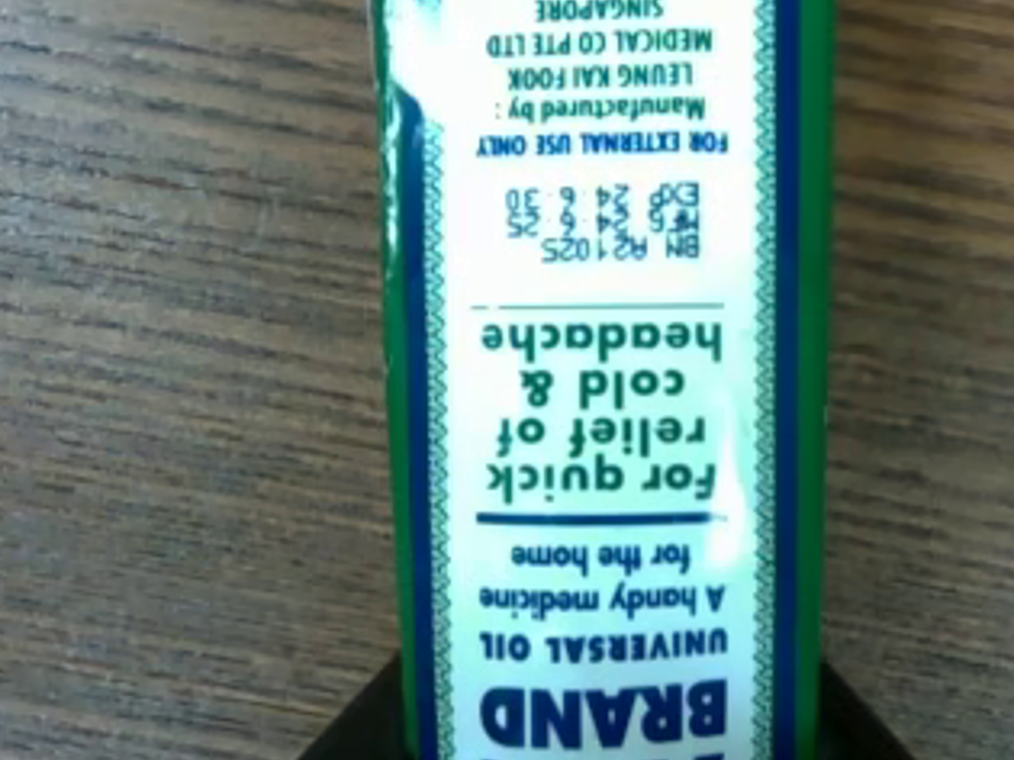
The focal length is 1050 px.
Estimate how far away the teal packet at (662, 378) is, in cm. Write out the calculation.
True size ≈ 2.9 cm
Endpoints: (391, 378), (825, 378)
Size in the image = 825 − 391 = 434 px
Distance = focal length × true size / size in the image = 1050 × 2.9 / 434 = 7.0 cm
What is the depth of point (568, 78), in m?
0.067
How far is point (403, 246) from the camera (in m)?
0.069
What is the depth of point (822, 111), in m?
0.068
